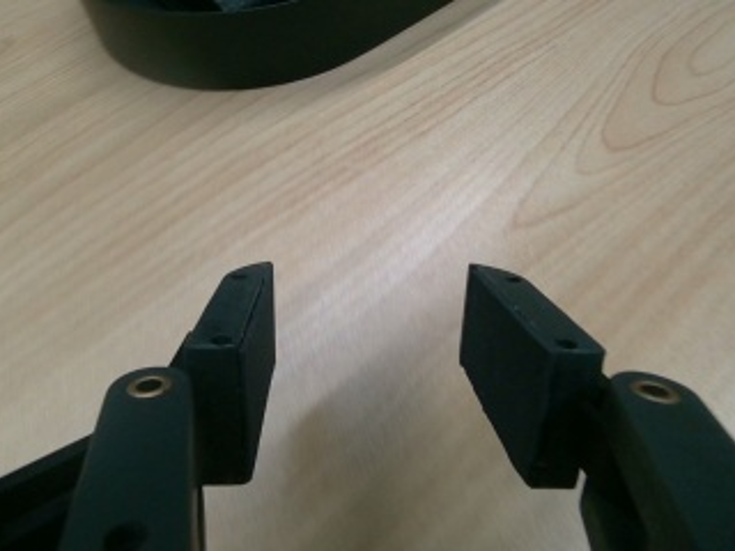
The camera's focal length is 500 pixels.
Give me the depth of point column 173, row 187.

The depth is 16.0 cm.

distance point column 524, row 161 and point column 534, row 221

I get 2.4 cm.

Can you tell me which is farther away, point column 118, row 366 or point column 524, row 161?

That's point column 524, row 161.

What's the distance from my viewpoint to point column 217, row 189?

Somewhere near 16.0 cm.

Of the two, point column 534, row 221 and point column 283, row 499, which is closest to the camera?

The nearer one is point column 283, row 499.

